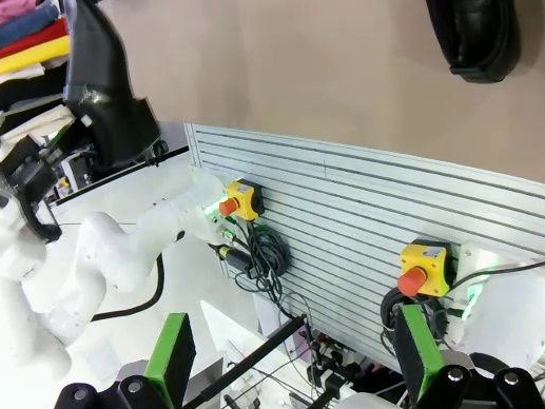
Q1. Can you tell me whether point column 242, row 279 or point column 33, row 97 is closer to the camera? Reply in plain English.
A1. That would be point column 242, row 279.

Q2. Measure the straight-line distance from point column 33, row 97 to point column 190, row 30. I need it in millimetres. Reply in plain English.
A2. My estimate is 1515mm.

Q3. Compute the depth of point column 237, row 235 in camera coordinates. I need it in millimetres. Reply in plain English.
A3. 1037mm or so.

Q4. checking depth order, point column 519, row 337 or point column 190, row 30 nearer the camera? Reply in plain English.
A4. Point column 519, row 337 is nearer.

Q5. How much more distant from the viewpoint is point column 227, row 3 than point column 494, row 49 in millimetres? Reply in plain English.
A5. Just about 310mm.

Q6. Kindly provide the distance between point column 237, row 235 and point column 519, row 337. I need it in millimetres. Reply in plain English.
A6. Approximately 758mm.

